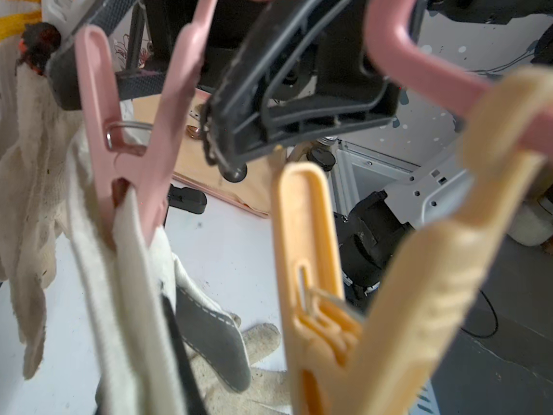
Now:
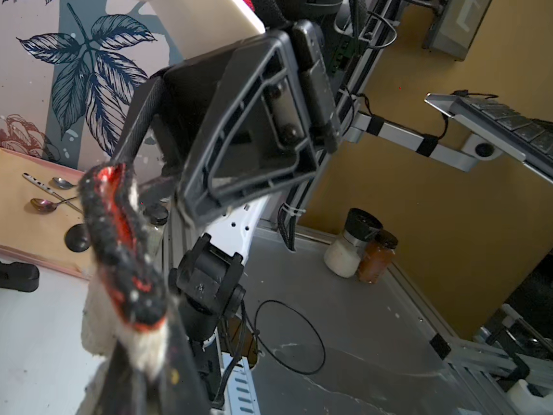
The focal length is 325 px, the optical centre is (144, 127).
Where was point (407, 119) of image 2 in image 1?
out of view
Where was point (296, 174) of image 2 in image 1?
moved
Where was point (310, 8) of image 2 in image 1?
moved
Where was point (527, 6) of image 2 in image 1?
out of view
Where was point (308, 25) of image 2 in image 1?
moved
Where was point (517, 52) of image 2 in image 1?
out of view
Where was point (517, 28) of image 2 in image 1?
out of view
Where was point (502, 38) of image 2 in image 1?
out of view
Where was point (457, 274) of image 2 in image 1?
out of view
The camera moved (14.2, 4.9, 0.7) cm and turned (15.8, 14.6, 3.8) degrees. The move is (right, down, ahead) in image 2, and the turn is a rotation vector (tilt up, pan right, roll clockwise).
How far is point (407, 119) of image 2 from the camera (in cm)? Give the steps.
In image 1: out of view, so can't triangulate
Depth by eye ≈ 69.6 cm
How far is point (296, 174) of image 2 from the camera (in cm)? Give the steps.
In image 1: it moved, so can't triangulate
Depth by eye ≈ 15.2 cm
